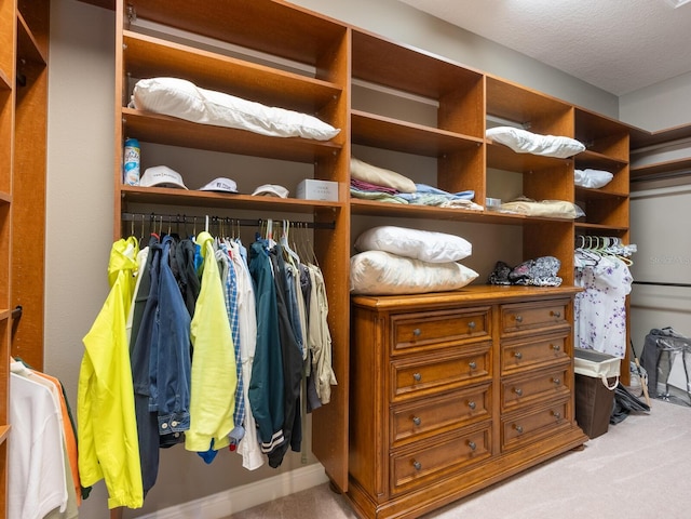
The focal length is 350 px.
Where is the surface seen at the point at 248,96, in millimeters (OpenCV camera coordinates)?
(-456, -767, 1657)

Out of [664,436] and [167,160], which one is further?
[664,436]

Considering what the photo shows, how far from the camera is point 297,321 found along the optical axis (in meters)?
1.46

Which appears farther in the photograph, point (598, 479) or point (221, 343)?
point (598, 479)

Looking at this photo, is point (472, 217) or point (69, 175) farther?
point (472, 217)

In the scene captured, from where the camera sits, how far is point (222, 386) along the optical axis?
1246 millimetres

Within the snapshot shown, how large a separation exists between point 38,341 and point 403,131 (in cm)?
182

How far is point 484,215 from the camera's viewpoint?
78.1 inches

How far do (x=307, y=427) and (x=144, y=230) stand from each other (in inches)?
49.8

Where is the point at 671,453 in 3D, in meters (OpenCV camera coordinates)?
(1.96, 1.17, 2.11)

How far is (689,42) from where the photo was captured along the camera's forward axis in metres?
2.54

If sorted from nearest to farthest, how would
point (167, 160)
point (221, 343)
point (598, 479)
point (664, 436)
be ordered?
1. point (221, 343)
2. point (167, 160)
3. point (598, 479)
4. point (664, 436)

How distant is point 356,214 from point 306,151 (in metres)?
0.51

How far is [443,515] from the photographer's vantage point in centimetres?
163

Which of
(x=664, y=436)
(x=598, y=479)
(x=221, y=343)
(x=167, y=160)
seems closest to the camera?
(x=221, y=343)

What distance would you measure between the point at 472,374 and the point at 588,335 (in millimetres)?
1748

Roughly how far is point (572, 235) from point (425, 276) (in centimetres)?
134

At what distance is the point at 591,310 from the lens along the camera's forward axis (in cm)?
286

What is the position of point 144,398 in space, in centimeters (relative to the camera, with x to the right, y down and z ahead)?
(-68, 47, 118)

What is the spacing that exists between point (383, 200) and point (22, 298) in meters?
1.51

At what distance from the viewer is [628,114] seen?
3.36 m

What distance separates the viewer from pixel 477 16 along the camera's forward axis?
2254 millimetres

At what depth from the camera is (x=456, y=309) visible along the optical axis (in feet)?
5.58
